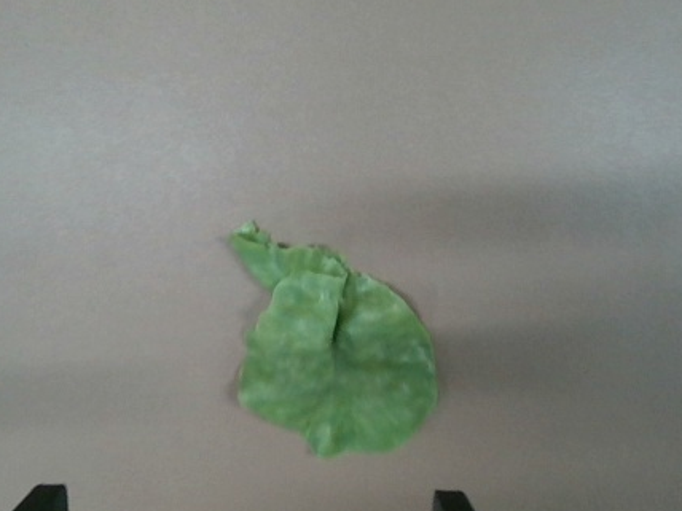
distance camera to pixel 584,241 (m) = 0.347
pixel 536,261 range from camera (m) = 0.347
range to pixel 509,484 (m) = 0.361
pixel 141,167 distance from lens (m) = 0.330
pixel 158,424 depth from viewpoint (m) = 0.346
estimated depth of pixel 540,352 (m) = 0.353
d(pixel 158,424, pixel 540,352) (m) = 0.222
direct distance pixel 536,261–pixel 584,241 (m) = 0.028
